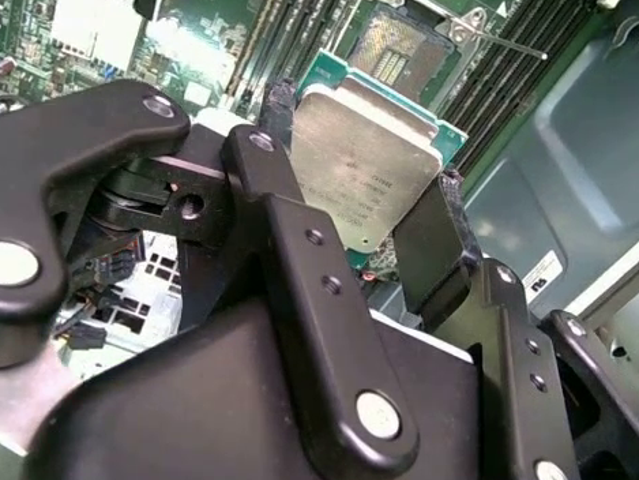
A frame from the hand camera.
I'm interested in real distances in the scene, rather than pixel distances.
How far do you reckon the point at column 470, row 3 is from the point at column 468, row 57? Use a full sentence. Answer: The point at column 470, row 3 and the point at column 468, row 57 are 2.9 cm apart.
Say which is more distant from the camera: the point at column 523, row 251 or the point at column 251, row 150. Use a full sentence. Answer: In terms of distance to the camera, between the point at column 523, row 251 and the point at column 251, row 150 the larger belongs to the point at column 523, row 251.
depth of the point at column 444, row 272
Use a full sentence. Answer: Looking through the camera, the point at column 444, row 272 is about 13.5 cm away.
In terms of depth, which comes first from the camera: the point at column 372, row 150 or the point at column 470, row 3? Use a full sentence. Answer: Between the point at column 372, row 150 and the point at column 470, row 3, the one that comes first in depth is the point at column 372, row 150.
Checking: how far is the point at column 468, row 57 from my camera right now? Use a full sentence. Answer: The photo places the point at column 468, row 57 at a depth of 31.1 cm.
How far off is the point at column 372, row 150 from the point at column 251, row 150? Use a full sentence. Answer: Measured in 3D, the distance from the point at column 251, row 150 to the point at column 372, row 150 is 4.6 cm.
